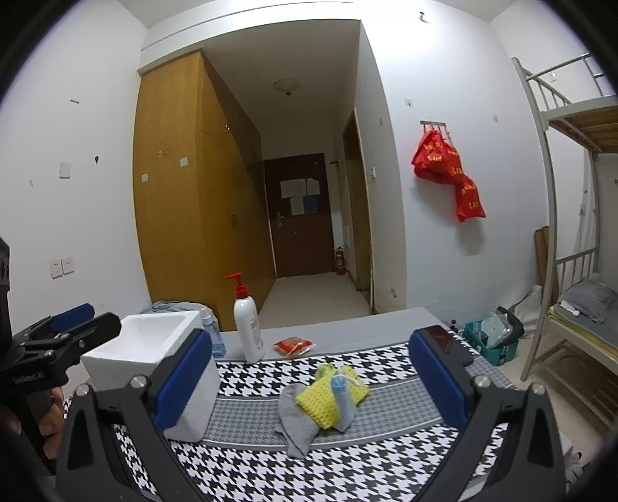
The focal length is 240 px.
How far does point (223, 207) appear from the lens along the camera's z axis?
1.863 meters

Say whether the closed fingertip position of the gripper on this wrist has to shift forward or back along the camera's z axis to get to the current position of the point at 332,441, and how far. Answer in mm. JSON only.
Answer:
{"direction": "forward", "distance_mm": 132}

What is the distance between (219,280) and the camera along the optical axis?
1.676 metres

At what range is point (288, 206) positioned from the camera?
3.912 meters

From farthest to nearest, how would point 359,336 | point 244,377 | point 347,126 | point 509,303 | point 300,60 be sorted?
1. point 347,126
2. point 300,60
3. point 509,303
4. point 359,336
5. point 244,377

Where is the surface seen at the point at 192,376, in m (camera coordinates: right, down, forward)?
(-0.050, 0.048, 0.083)

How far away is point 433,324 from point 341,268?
335.3 centimetres

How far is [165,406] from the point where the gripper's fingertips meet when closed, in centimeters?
8.7

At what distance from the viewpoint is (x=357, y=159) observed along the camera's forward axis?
2.637m

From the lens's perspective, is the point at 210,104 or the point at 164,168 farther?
the point at 210,104

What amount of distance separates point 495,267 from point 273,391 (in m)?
1.776

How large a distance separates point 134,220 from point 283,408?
175.7cm

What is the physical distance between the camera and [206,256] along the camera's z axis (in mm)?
1480

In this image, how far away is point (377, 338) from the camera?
52.4cm

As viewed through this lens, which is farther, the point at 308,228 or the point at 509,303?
the point at 308,228

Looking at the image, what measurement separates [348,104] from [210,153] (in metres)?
1.557

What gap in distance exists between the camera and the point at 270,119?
3091 millimetres

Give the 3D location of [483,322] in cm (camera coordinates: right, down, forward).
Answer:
(125.6, 43.1, 134.1)

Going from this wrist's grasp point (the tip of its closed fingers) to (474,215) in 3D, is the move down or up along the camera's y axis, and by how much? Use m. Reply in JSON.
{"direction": "up", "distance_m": 0.337}

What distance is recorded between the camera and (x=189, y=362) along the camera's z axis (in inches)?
3.29

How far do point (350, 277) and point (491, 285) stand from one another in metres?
2.285

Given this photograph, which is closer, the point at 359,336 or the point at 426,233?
the point at 359,336

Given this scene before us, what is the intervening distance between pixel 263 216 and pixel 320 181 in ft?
3.765

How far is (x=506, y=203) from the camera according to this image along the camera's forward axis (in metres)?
1.282

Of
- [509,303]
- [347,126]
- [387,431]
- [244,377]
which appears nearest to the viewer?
[387,431]

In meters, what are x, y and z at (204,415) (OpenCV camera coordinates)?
(-0.169, 0.245, 0.294)

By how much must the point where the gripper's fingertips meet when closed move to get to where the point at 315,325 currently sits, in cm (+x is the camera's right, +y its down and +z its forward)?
(1.5, 13.6, 50.7)
